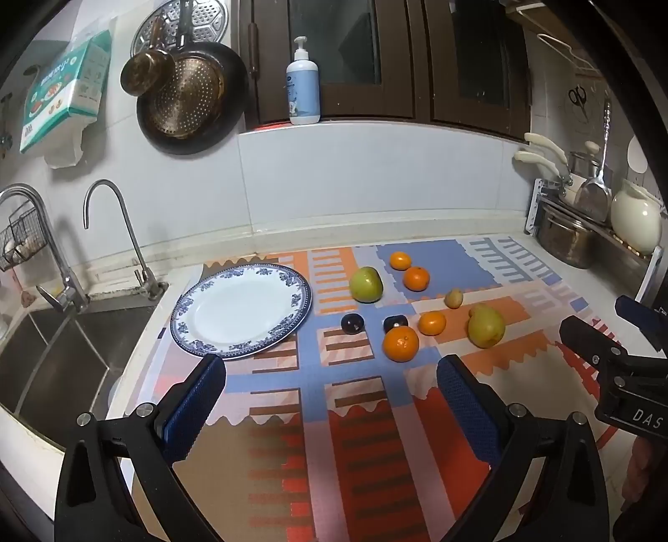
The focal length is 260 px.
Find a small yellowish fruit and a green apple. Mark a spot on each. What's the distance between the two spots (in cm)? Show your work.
Small yellowish fruit: at (453, 299), depth ~ 33.0 cm
Green apple: at (366, 284), depth ~ 34.2 cm
Offset across the image ~ 12.6 cm
Depth offset = 34.2 - 33.0 = 1.2 cm
Straight-line distance = sqrt(offset across the image**2 + depth offset**2) = sqrt(12.6**2 + 1.2**2) = 12.7 cm
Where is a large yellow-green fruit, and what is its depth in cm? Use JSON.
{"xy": [485, 325], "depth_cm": 25.8}
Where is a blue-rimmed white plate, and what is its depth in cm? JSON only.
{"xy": [241, 311], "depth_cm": 35.9}
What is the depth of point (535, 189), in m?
0.478
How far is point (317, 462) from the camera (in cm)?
18.3
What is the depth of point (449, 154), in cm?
45.5
